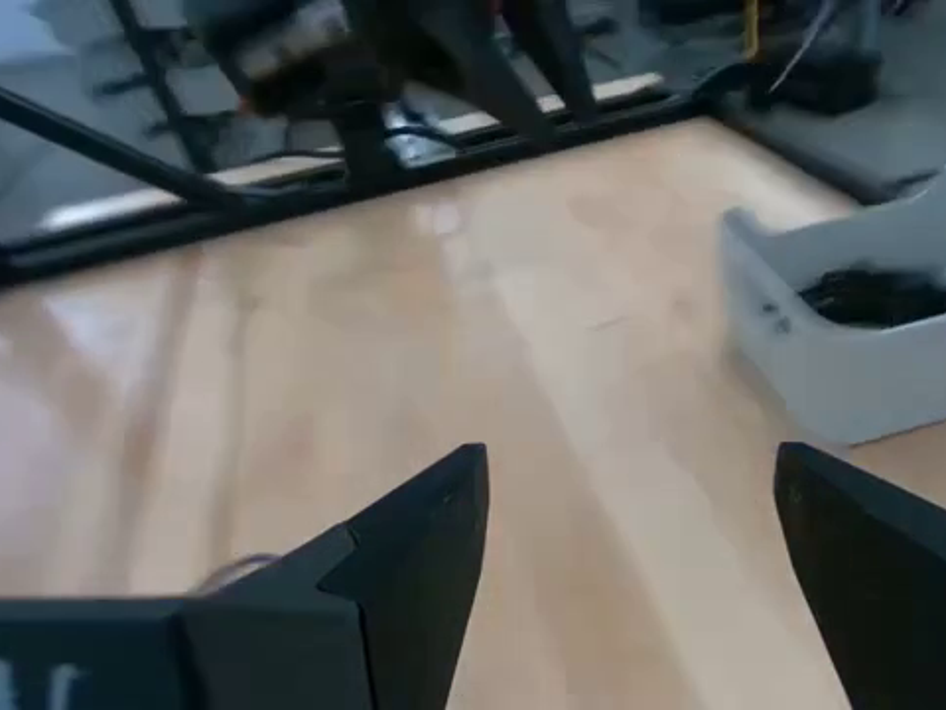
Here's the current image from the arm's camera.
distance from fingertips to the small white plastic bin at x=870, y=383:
222 mm
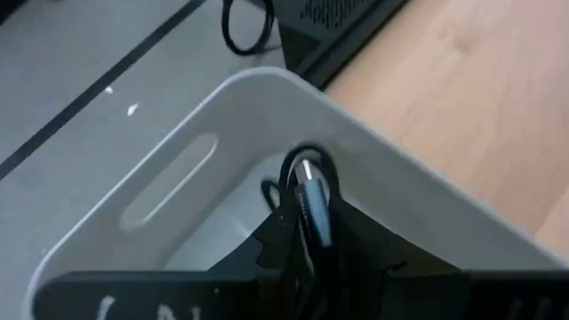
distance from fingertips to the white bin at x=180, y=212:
78 mm
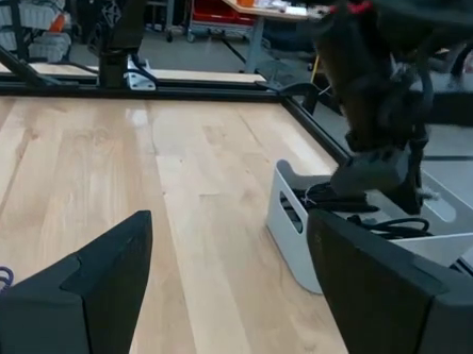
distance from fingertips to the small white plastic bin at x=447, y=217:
388 mm
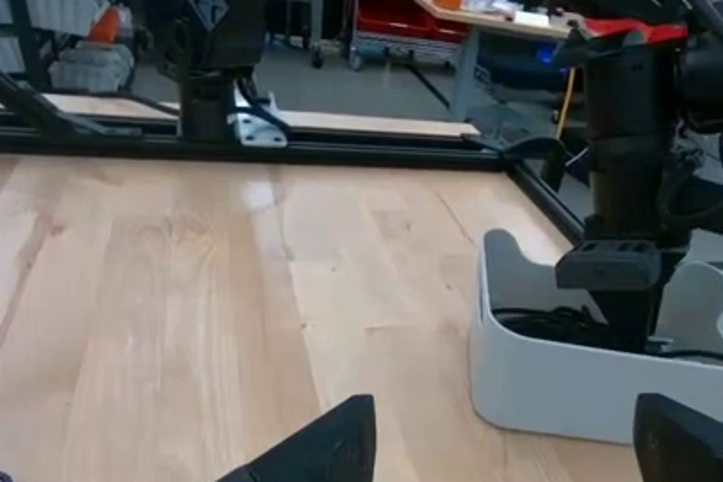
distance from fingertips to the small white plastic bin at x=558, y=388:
242 mm
